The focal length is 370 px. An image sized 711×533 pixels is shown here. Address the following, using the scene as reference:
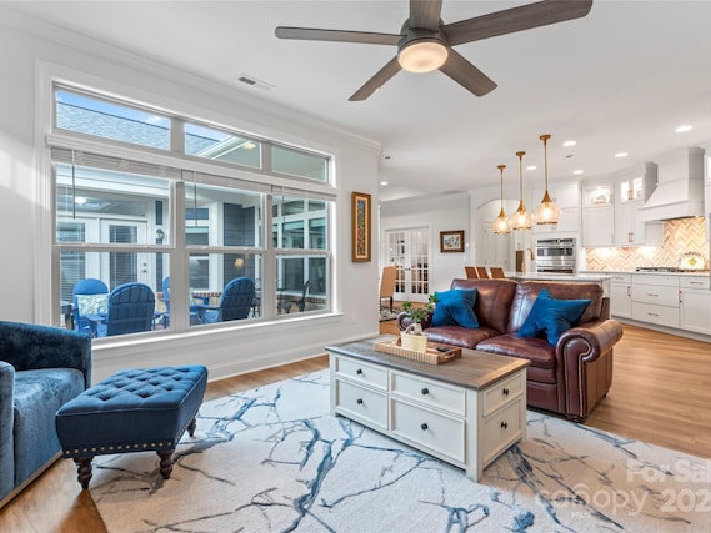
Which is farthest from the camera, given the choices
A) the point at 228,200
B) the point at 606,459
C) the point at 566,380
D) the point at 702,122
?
the point at 702,122

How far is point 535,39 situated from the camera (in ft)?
8.89

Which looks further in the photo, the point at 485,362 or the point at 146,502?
the point at 485,362

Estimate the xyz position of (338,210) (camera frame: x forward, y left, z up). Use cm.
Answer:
(461, 22, 71)

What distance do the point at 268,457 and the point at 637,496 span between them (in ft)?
6.13

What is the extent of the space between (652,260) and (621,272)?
0.63m

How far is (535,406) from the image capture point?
271 centimetres

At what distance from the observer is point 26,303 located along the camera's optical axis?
2549 mm

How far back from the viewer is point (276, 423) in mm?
2513

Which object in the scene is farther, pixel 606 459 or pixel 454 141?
pixel 454 141

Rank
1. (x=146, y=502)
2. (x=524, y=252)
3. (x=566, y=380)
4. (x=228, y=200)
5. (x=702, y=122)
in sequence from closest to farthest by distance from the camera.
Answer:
(x=146, y=502), (x=566, y=380), (x=228, y=200), (x=702, y=122), (x=524, y=252)

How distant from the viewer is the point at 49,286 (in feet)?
8.65

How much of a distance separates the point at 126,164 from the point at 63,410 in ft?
6.66

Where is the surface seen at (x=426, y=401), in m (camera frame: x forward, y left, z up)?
(2.05, -0.40, -0.75)

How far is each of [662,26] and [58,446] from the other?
4679 mm

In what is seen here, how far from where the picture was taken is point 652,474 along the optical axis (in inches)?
74.8

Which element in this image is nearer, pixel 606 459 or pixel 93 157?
pixel 606 459

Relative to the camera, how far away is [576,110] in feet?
13.1

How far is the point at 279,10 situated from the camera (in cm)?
241

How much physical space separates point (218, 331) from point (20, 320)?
143 centimetres

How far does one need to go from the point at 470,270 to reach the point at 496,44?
4226 millimetres

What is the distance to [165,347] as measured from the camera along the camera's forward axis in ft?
10.5

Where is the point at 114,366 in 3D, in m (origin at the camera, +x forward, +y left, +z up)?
(2.94, 1.93, -0.80)
